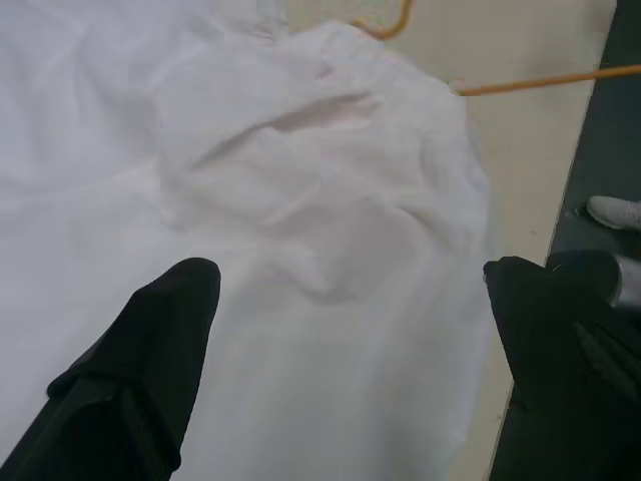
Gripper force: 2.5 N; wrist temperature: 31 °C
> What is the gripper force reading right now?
The gripper force reads 2.5 N.
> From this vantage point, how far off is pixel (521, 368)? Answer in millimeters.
82 mm
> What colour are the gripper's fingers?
The gripper's fingers are black.
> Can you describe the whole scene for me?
A large piece of creased white fabric is spread over a pale surface, with an orange cord at its upper edge. Two black gripper fingers frame the view from the lower left and lower right. Past the surface's edge on the right is a dark floor, with what looks like the tip of a grey shoe.
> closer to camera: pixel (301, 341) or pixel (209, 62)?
pixel (301, 341)
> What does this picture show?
A white, wrinkled piece of fabric with an orange cord near it lies on a pale surface, with two dark gripper fingers reaching in from the bottom corners.
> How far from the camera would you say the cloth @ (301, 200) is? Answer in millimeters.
205 mm
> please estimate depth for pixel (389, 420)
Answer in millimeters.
154 mm
